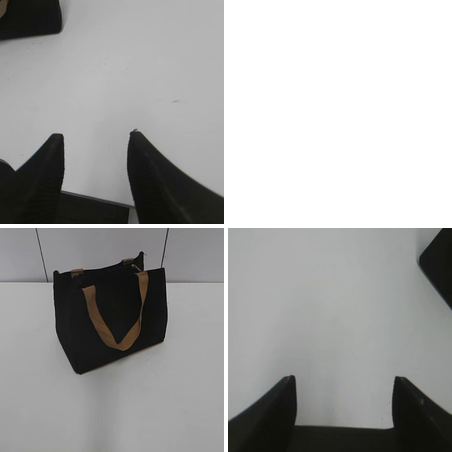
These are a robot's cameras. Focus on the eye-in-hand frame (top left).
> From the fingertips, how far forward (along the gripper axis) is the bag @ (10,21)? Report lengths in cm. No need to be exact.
Around 36 centimetres forward.
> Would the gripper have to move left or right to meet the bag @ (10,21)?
Should be left.
